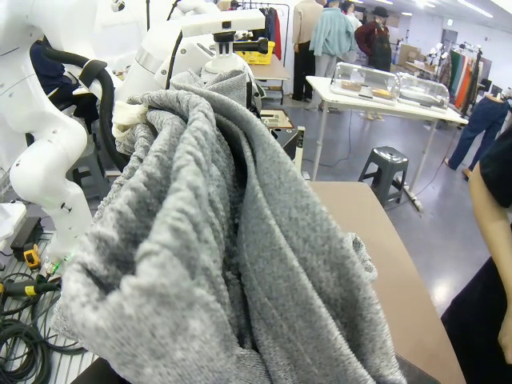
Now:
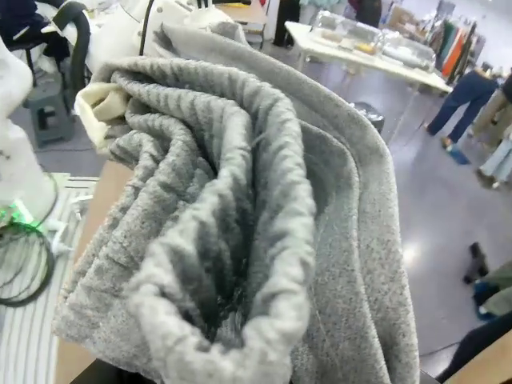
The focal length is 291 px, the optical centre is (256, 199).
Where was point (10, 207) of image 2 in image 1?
[65, 260]
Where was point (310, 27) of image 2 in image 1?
[330, 79]
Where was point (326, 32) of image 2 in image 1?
[345, 82]
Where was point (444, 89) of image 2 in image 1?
[460, 121]
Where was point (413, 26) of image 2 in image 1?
[421, 63]
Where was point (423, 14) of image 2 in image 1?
[429, 48]
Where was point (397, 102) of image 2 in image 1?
[416, 142]
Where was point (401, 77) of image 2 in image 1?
[419, 117]
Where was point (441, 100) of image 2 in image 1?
[458, 133]
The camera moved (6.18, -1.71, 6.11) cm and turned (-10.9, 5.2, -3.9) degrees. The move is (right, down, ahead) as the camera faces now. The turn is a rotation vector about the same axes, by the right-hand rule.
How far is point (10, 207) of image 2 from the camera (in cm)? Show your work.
In image 1: (65, 260)
Lens distortion: too large to triangulate
Depth ≈ 55.7 cm
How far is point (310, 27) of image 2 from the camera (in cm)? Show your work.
In image 1: (330, 79)
Lens distortion: too large to triangulate
Depth ≈ 184.0 cm
